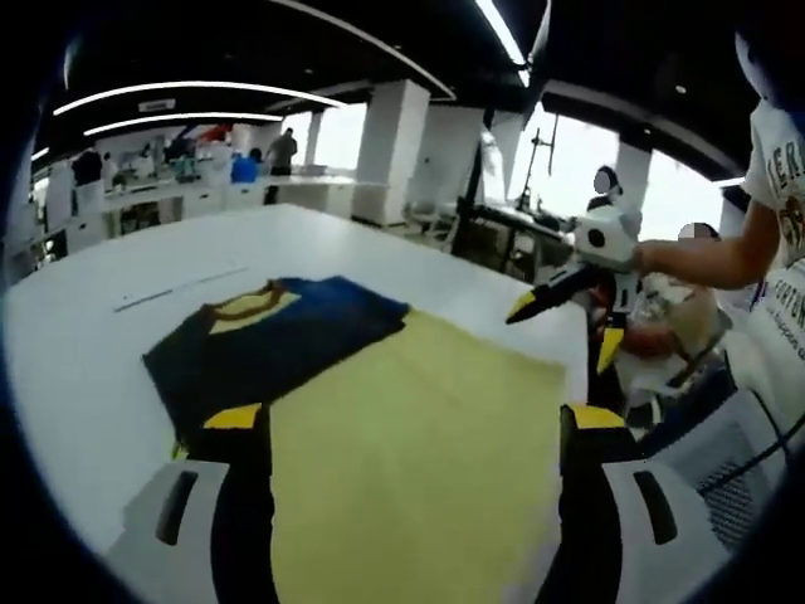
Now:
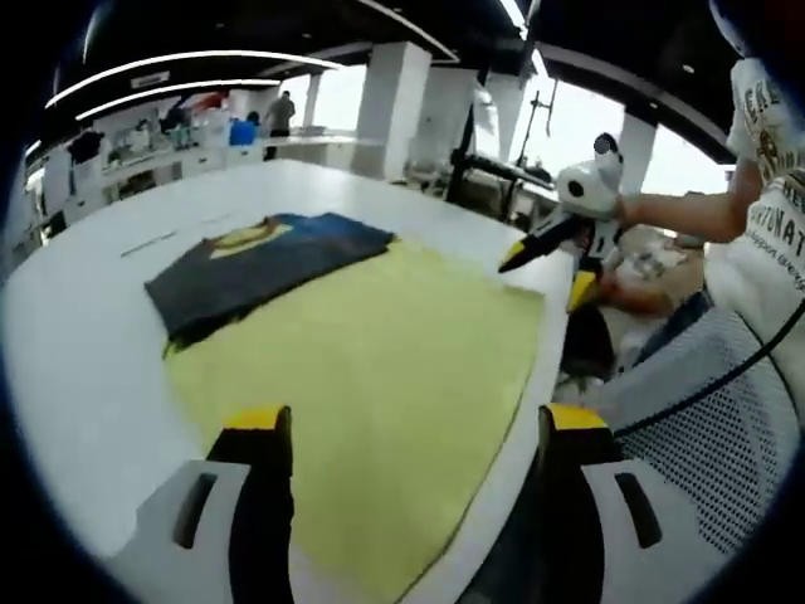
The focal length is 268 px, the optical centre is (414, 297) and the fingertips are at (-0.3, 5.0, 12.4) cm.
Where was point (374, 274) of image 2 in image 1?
[392, 360]
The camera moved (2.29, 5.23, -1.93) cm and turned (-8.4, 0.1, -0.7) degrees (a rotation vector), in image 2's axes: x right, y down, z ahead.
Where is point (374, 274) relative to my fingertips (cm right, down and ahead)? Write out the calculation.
Match in image 1: (392, 360)
Lens distortion: small
Without the rotation = (392, 360) rotated by (8.4, -0.1, 0.7) degrees = (392, 319)
Disparity in y = 319 - 274 = 45 px
Pixels from centre = 319 - 297 = 22 px
Depth = (focal length * move down - pixels from centre * move ahead) / disparity = (268 * 5.23 - 22 * (-1.93)) / 45 = (1401.64 - (-42.46)) / 45 = 1444.1 / 45 = 32.1 cm
Right of the camera = (x - centre x) * depth / focal length = (374 - 414) * 32.1 / 268 = -4.8 cm
Down from the camera = (y - centre y) * depth / focal length = (274 - 297) * 32.1 / 268 = -2.8 cm
From the fingertips = (right, down, depth) - fingertips = (-4.8, -2.8, 32.1) - (-0.3, 5.0, 12.4) = (-4.5, -7.8, 19.7) cm
If I closed now, would that point be between the fingertips? no
